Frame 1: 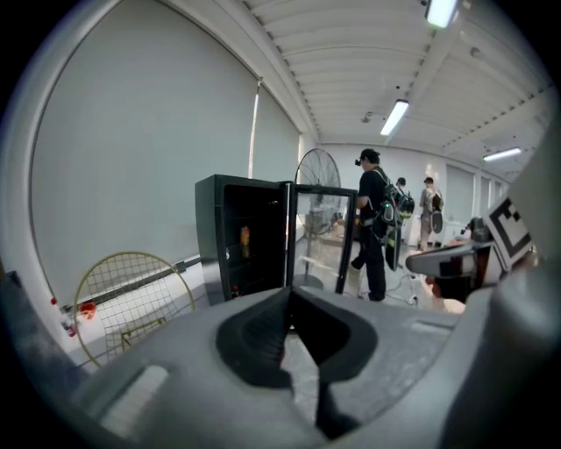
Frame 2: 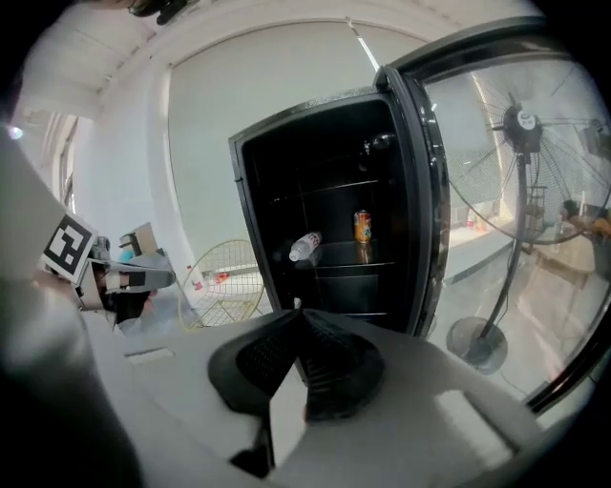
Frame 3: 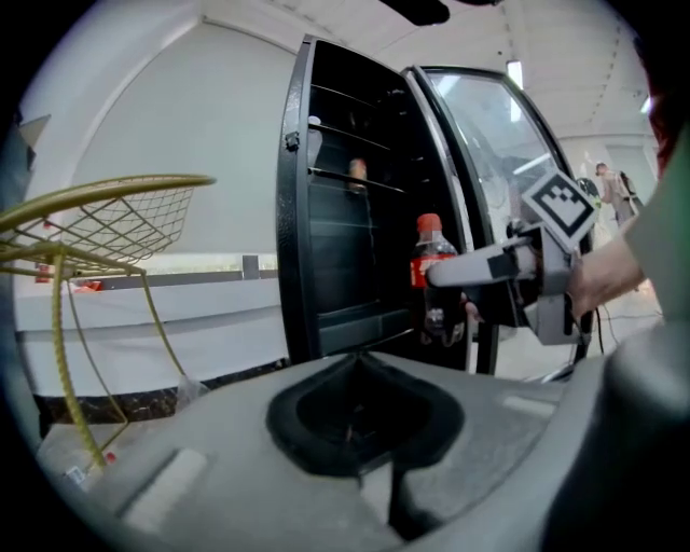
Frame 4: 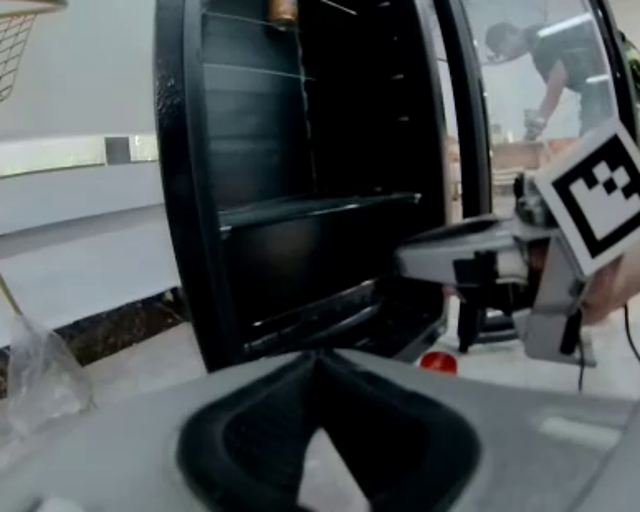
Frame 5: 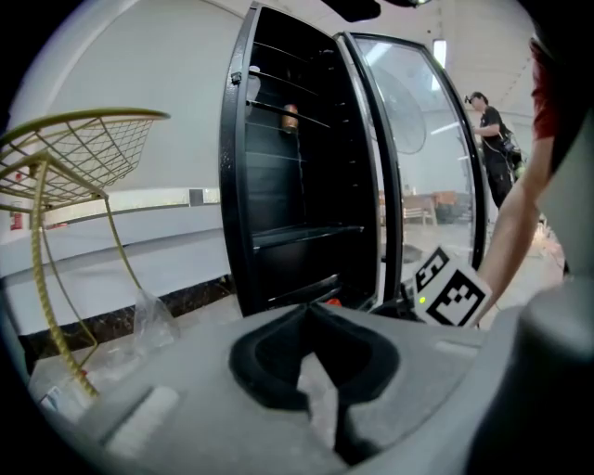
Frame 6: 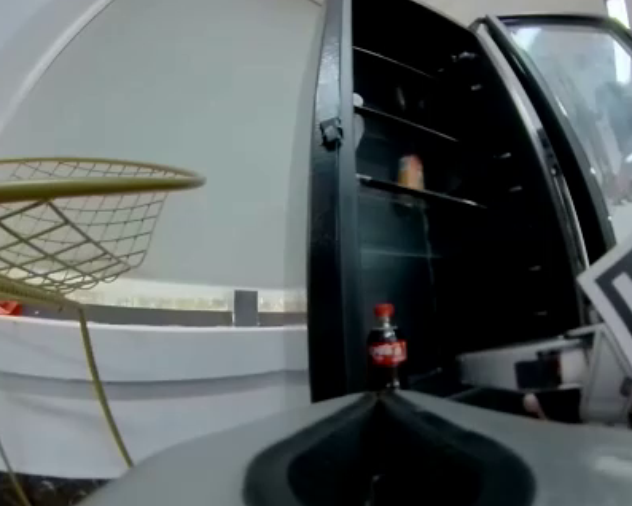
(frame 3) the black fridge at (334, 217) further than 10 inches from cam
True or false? True
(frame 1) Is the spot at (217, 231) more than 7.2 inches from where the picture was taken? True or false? True
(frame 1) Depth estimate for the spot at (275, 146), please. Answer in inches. Maybe 73.1 inches.
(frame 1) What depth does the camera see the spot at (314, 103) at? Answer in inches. Roughly 80.1 inches from the viewpoint.
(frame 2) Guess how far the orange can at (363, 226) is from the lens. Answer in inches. 19.1 inches, roughly.
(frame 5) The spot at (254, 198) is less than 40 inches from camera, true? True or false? True
